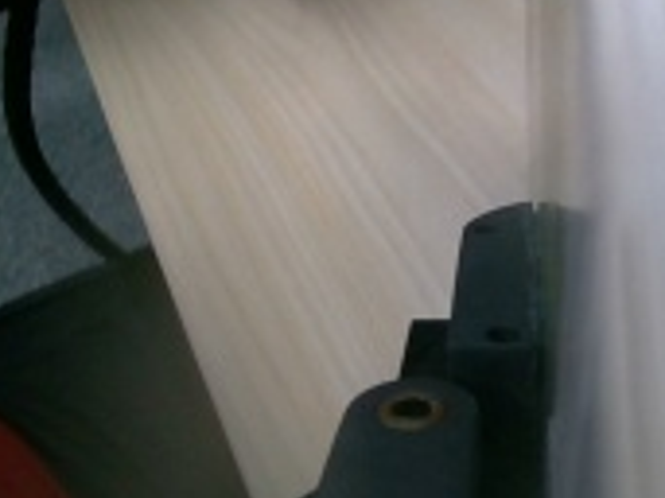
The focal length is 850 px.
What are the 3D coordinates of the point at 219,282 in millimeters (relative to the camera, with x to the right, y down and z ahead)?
(-29, 9, 241)

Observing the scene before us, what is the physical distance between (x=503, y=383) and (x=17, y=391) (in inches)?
11.16

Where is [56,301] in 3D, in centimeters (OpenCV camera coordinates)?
(-13.2, 2.6, 45.7)

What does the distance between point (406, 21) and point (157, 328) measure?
0.16 meters

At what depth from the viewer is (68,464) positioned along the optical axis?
0.996 ft

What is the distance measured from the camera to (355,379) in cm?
20.8

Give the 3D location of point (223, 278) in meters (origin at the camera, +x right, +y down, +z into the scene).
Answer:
(-0.028, 0.008, 0.241)

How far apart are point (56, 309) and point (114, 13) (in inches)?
6.71

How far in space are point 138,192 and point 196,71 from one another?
5.5 cm

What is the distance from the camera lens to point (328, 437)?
200 mm

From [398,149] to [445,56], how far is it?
0.04 metres

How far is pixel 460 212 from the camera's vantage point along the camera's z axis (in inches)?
9.09

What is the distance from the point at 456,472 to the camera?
2.80 inches

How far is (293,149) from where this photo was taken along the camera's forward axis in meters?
0.27

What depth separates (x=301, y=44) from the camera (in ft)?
0.98

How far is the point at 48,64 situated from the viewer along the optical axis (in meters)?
1.70

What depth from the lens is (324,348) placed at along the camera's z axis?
0.711 ft

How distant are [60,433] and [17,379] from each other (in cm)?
4.2
